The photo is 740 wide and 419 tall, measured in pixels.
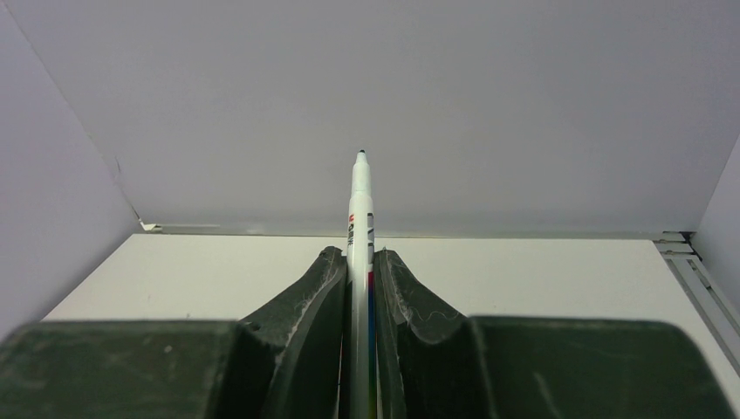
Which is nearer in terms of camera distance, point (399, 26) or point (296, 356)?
point (296, 356)

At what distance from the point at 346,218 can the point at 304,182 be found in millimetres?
117

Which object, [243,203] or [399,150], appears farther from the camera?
[243,203]

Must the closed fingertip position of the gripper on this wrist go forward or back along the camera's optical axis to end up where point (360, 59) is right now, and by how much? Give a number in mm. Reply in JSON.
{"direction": "forward", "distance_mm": 456}

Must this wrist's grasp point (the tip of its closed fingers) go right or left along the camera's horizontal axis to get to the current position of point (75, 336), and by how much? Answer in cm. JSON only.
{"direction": "left", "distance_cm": 2.1}

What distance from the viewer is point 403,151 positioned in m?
0.691

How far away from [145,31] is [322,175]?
39.5 centimetres

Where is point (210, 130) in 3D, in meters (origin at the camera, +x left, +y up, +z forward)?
(0.308, 0.155, 0.743)

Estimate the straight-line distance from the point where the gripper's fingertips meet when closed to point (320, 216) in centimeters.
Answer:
67.9

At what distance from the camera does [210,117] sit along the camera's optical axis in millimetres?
725

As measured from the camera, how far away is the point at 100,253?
2.763 ft

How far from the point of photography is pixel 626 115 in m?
0.579

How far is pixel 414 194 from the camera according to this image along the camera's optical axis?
29.22 inches

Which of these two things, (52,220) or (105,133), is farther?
(105,133)

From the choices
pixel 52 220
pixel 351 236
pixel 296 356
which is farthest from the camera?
pixel 52 220

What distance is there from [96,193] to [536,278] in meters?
0.917

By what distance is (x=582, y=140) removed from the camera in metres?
0.616

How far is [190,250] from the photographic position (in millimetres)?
832

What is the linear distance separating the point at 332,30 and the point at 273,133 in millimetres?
224

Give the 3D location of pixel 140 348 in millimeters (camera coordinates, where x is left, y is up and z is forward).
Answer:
(18, -11, 30)

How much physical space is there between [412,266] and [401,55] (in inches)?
14.19

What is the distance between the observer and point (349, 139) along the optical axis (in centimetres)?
69.7

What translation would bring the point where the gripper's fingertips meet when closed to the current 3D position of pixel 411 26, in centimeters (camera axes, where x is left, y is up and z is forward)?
(-6.9, 29.0, 41.3)

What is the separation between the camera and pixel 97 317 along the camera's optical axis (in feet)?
2.279

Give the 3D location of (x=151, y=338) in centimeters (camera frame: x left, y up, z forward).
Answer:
(1.8, -1.1, 3.1)

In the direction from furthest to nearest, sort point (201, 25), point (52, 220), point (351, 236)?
point (52, 220) → point (201, 25) → point (351, 236)

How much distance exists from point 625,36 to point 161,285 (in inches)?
35.10
